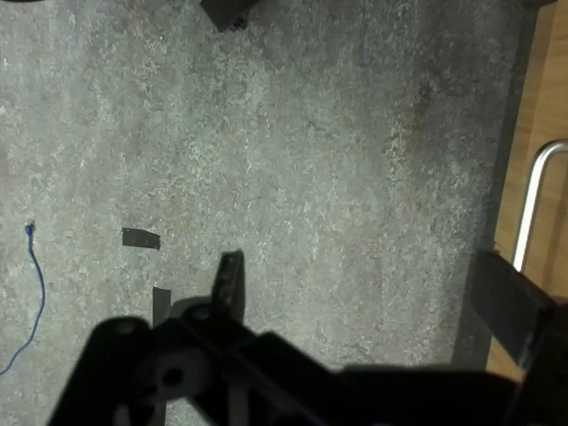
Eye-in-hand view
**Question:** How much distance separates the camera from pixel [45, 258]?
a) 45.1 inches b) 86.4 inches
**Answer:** a

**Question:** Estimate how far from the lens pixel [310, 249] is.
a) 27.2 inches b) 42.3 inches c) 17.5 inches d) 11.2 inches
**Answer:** b

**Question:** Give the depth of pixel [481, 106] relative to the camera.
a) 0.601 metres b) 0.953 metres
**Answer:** b

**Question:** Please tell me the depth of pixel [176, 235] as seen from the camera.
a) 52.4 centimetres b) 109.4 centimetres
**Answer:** b

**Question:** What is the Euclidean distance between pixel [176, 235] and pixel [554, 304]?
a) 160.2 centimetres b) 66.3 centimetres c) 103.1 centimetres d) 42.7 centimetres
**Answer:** c

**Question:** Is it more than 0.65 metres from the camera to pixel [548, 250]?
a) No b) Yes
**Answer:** a

